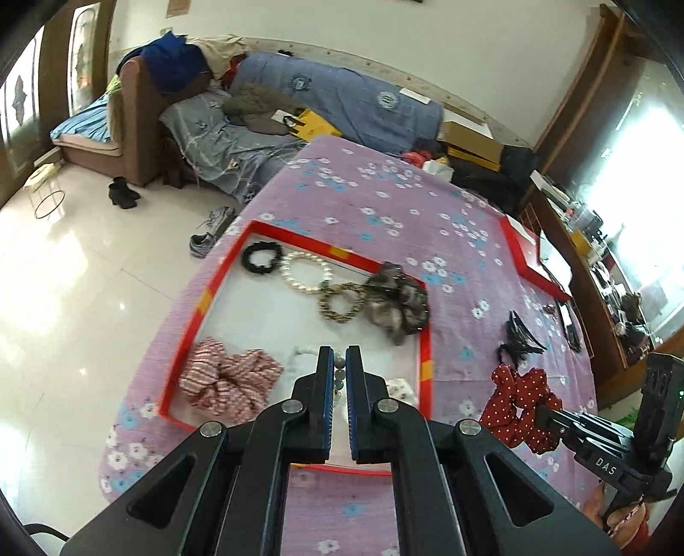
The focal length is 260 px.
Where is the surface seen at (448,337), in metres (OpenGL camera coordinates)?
(0.159, -0.076, -0.361)

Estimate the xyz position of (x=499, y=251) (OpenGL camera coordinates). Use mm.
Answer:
(401, 86, -574)

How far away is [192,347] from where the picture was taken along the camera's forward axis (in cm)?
22.6

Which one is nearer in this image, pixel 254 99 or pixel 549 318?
pixel 549 318

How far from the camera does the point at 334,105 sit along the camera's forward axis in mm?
1346

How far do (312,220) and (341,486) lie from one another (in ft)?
1.229

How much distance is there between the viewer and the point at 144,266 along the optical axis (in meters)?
1.058

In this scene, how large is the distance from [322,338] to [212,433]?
0.230 metres

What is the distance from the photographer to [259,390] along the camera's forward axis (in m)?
0.214

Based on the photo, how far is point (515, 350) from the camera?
37.5cm

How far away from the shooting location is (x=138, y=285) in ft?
3.263

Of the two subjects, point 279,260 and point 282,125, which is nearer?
point 279,260

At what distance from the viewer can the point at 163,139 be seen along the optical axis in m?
1.176

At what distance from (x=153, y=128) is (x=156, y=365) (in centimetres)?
164.5

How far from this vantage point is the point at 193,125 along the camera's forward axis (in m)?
1.098

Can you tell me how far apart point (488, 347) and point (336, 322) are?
0.859 ft

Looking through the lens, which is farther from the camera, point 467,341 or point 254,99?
point 254,99
